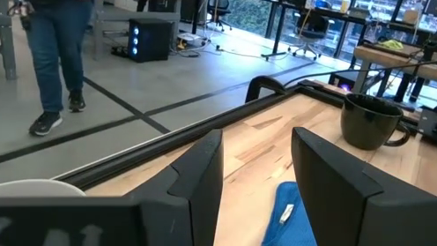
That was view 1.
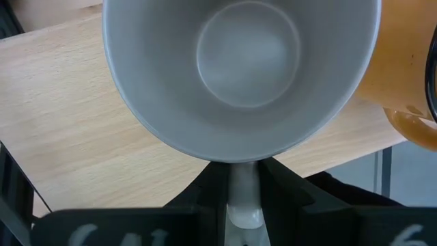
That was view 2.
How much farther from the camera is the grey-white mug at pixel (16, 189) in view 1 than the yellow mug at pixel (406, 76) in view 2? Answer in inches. 3.7 inches
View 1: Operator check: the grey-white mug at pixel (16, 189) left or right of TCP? Left
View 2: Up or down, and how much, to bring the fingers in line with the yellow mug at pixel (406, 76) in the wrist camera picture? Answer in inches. Up: 1.5 inches
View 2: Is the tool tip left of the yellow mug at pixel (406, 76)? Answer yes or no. Yes
